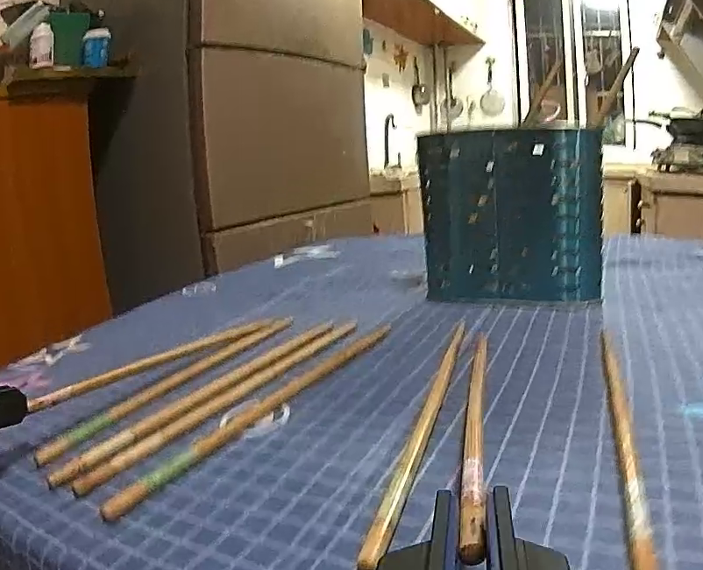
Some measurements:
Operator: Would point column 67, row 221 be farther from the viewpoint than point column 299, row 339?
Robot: yep
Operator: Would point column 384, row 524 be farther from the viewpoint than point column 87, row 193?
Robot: nope
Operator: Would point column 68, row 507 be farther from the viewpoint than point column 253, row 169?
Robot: nope
